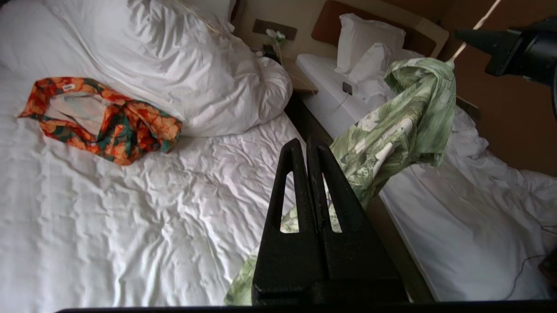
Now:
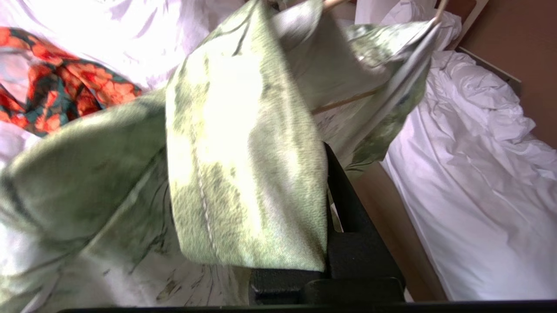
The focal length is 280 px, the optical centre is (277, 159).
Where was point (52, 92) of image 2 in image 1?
[119, 126]
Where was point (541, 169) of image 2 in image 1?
[497, 179]
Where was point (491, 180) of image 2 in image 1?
[457, 189]
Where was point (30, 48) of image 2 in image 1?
[98, 92]
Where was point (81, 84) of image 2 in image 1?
[139, 119]
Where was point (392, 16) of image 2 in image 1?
[369, 55]
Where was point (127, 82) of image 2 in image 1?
[171, 116]
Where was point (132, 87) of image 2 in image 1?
[175, 120]
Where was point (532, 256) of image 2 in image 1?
[491, 247]
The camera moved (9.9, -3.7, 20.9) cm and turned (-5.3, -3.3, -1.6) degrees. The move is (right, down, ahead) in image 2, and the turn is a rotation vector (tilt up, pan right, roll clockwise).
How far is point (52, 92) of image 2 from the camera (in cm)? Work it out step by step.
Same point in image 1: (119, 126)
Lens distortion: small
Corrected for the turn = (119, 126) rotated by (5.3, 3.3, 1.6) degrees = (139, 97)
Disparity in x = 139 − 52 = 87 px
Pixels from centre = 139 − 277 = -138 px
Depth = (focal length × move right − pixels from centre × move ahead) / disparity = (280 × 9.9 − (-138) × 20.9) / 87 = (2772 − (-2884.2)) / 87 = 5656.2 / 87 = 65.0 cm
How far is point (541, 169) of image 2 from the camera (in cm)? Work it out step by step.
Same point in image 1: (497, 179)
Lens distortion: too large to triangulate
Depth ≈ 125.2 cm
